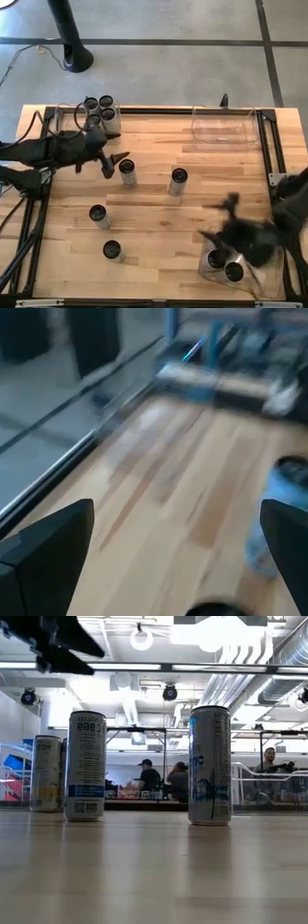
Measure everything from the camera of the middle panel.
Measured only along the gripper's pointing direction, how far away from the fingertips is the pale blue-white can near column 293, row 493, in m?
Around 0.14 m.
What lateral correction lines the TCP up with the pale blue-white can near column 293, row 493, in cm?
Right by 12 cm.
